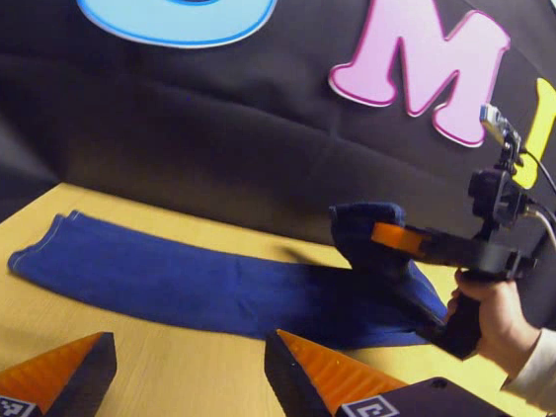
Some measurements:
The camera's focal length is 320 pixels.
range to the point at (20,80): 33.6 centimetres.
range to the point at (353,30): 39.8 centimetres.
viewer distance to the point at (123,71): 37.9 centimetres.
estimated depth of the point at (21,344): 21.4 centimetres.
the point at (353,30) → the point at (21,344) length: 62.4 centimetres.
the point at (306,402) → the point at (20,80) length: 56.9 centimetres.
